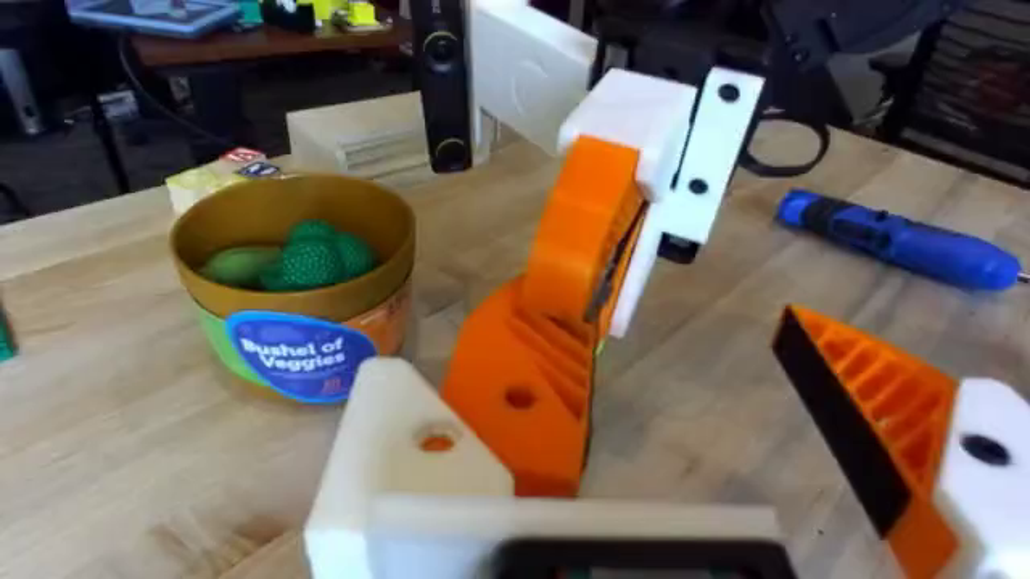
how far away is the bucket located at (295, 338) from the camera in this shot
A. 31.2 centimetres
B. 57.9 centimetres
A. 31.2 centimetres
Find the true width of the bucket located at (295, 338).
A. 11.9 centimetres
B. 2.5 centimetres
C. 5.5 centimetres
A. 11.9 centimetres
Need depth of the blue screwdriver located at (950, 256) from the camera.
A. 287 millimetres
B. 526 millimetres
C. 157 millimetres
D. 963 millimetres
B. 526 millimetres
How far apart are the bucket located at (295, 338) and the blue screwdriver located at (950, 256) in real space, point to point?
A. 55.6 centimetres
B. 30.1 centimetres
A. 55.6 centimetres
